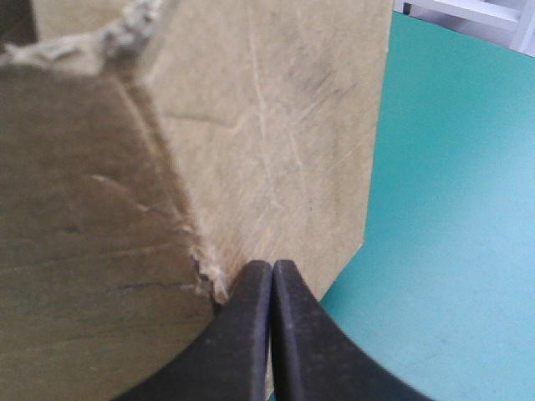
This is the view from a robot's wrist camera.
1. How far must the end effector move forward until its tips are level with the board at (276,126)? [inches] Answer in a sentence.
Projected onto the approach axis, the distance from the fingertips to the board at (276,126) comes to 0.5 inches.
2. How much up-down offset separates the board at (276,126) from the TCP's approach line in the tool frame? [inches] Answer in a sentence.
The vertical component of the board at (276,126)'s offset from the gripper axis, in the wrist image, is 1.8 inches up.
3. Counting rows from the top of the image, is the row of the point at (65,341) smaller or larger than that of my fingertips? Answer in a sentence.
The row number is larger for the point at (65,341).
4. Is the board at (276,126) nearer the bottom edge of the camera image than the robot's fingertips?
No.
